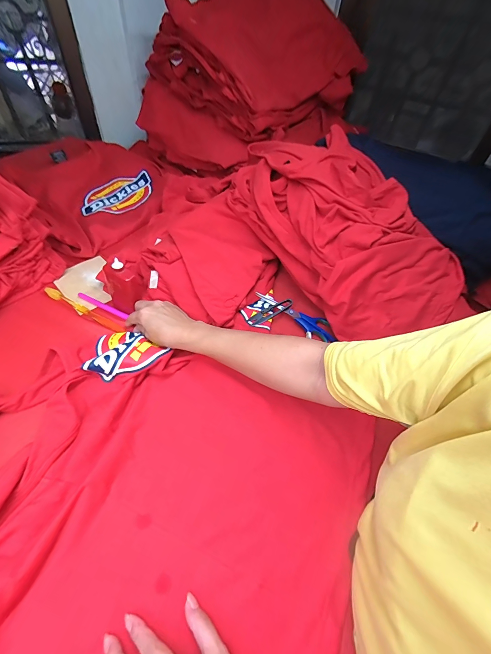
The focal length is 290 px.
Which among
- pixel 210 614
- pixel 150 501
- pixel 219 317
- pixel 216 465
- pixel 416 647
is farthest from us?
pixel 219 317

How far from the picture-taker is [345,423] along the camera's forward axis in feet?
1.461

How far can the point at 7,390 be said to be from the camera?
418mm

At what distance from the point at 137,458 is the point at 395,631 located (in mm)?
313

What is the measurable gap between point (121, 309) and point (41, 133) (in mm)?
1101

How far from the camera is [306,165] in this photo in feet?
1.756

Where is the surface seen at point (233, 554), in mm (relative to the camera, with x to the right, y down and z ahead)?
(-14, 271, 343)

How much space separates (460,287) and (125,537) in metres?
0.636

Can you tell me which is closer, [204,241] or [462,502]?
[462,502]

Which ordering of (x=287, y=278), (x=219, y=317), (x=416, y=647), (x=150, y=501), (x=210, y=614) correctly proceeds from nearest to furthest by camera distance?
1. (x=416, y=647)
2. (x=210, y=614)
3. (x=150, y=501)
4. (x=219, y=317)
5. (x=287, y=278)

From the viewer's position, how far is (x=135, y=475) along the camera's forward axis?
1.229ft

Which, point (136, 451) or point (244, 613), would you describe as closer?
point (244, 613)

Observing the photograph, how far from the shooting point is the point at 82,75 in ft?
2.862

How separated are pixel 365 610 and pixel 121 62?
1298 mm

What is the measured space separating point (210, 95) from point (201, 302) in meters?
0.588

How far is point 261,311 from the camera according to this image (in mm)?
568

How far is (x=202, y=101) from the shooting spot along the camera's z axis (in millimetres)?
746

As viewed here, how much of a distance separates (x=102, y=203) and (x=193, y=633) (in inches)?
32.47

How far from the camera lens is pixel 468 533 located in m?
0.194

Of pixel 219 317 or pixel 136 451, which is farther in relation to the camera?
pixel 219 317

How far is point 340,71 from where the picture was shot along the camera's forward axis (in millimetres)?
1002

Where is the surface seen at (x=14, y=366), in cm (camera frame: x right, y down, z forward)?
(-35.3, 6.1, 44.3)

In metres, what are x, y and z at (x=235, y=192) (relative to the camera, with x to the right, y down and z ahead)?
(-0.021, -0.273, 0.588)
